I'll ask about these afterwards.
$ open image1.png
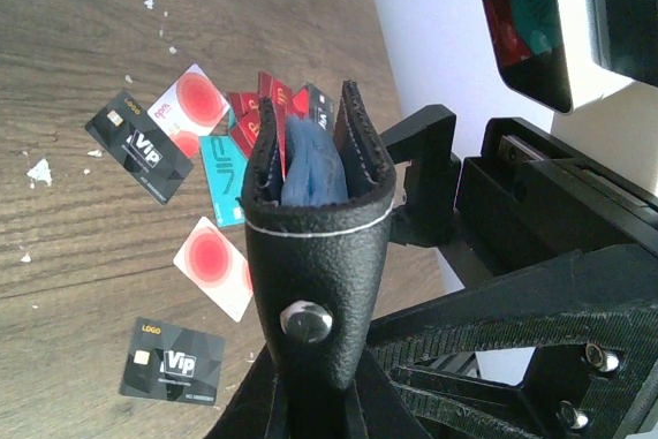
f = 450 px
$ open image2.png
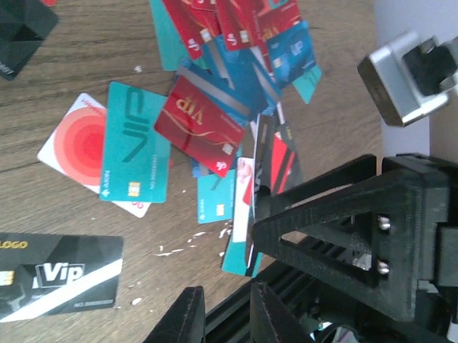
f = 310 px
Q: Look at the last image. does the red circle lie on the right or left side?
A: left
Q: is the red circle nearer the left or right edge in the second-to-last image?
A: left
